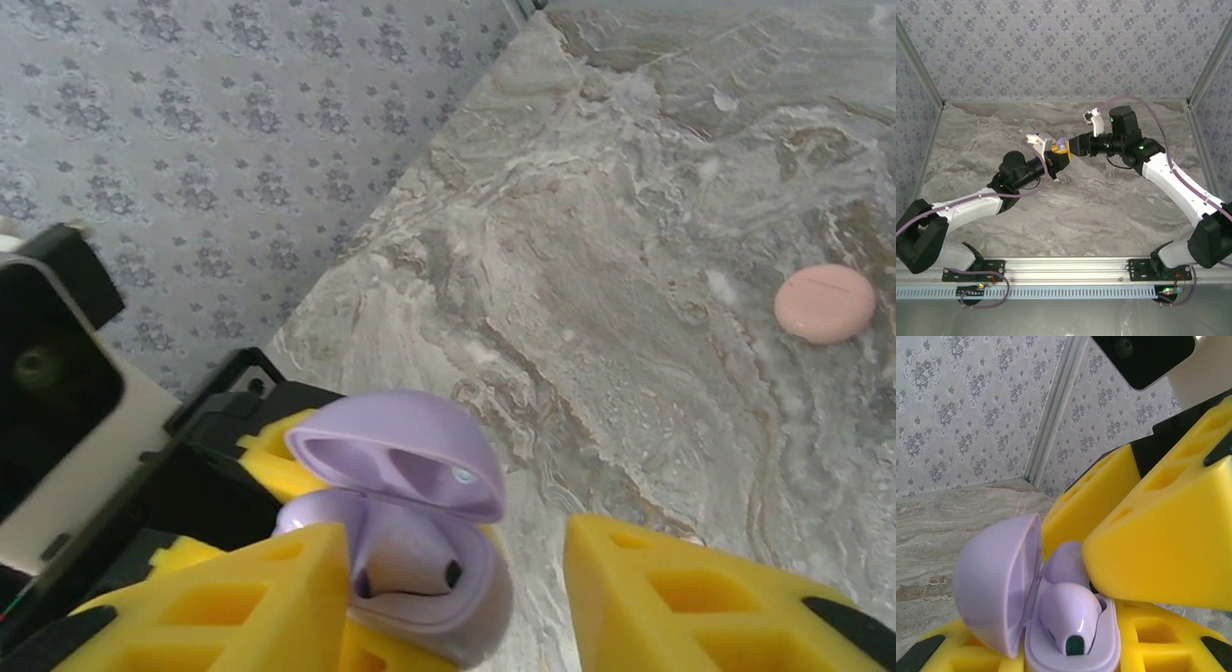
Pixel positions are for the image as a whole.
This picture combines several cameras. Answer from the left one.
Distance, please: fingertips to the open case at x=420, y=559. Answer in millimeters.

8 mm

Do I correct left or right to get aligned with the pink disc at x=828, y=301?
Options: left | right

right

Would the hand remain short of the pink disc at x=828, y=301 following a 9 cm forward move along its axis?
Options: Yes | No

Yes

